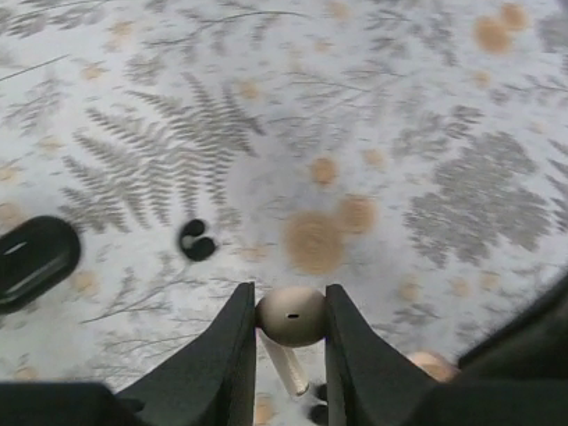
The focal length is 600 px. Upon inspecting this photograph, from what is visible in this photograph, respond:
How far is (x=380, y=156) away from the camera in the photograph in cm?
46.0

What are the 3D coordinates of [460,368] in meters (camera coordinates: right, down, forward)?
(0.079, 0.069, 0.265)

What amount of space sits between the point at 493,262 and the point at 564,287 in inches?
9.76

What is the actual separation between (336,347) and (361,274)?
1.064 feet

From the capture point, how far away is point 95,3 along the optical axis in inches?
16.50

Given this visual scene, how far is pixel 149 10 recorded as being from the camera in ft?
1.415

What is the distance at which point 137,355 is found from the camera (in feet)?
1.168

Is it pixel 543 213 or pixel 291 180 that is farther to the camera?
pixel 543 213

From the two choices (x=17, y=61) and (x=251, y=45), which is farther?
(x=251, y=45)

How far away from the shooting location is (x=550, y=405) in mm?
34

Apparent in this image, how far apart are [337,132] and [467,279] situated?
0.149 metres

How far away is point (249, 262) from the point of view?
15.65 inches

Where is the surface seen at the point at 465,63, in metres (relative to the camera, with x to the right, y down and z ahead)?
(0.161, -0.132, 0.522)

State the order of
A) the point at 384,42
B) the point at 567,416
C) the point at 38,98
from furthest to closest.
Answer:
the point at 384,42 > the point at 38,98 > the point at 567,416

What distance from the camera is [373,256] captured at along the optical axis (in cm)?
43.1

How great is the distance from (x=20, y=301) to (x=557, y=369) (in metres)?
0.267

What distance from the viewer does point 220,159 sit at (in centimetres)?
41.4

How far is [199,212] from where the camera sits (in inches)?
15.61

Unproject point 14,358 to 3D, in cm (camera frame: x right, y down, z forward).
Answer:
(-14.9, 8.1, 33.4)

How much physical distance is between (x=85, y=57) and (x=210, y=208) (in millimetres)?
131

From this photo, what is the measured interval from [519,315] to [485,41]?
366mm

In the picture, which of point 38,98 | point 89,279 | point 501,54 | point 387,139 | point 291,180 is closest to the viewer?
point 89,279

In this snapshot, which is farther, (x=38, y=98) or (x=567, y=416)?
(x=38, y=98)
